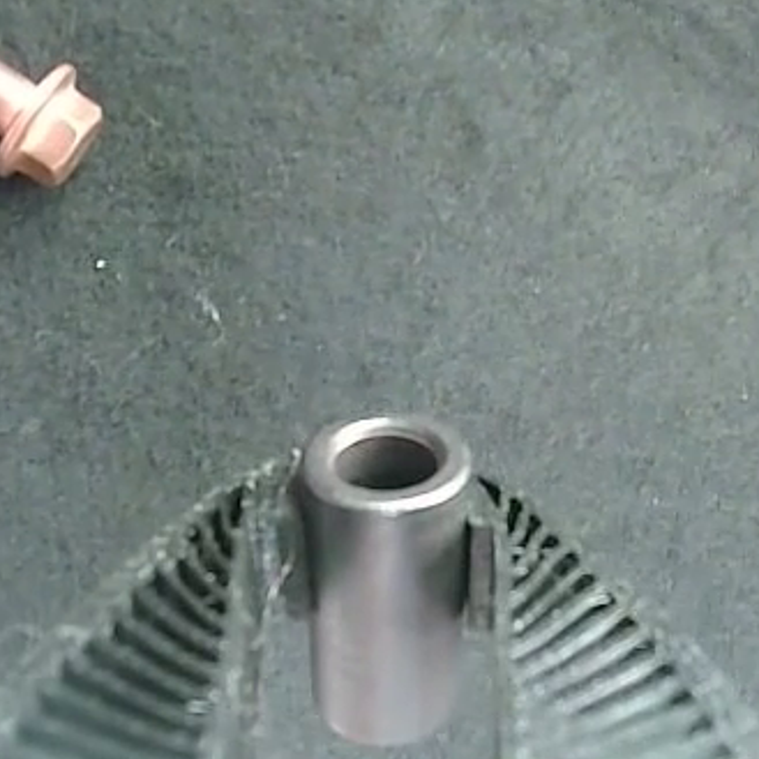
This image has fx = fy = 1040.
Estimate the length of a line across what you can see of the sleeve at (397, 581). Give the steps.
Actual size ≈ 4.1 cm
Endpoints: (392, 418), (402, 743)
Size in pixels = √((402 − 392)² + (743 − 418)²) = 325 px
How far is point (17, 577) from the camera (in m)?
0.18
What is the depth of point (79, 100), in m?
0.17
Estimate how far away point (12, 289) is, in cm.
17.9
